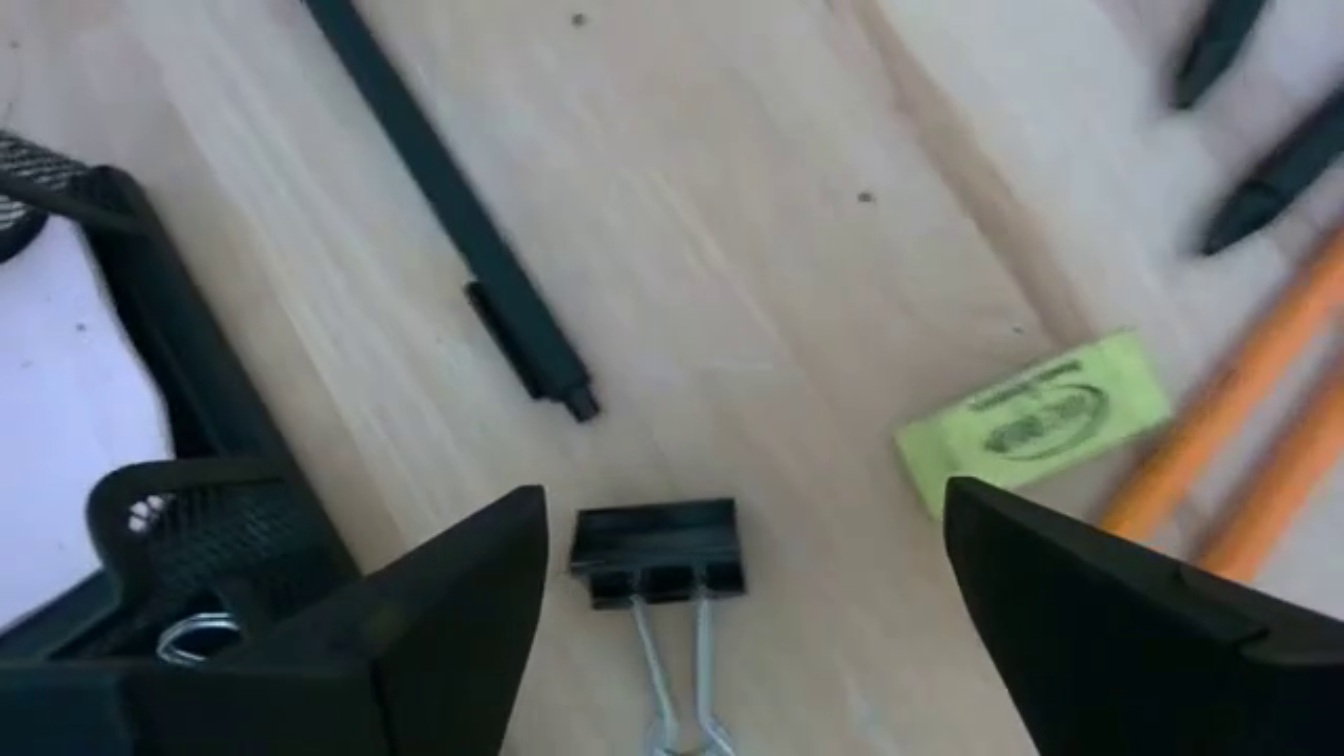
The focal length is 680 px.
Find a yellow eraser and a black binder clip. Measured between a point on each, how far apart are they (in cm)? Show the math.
Yellow eraser: at (1080, 402), depth ≈ 12.9 cm
Black binder clip: at (656, 555), depth ≈ 12.8 cm
Difference in the image plane ≈ 8.6 cm
Depth difference = 12.9 - 12.8 = 0.1 cm
Distance = sqrt(difference in the image plane^2 + depth difference^2) = sqrt(8.6^2 + 0.1^2) = 8.6 cm
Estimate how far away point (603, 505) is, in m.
0.14
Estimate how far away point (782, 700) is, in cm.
13.5
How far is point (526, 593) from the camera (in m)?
0.09
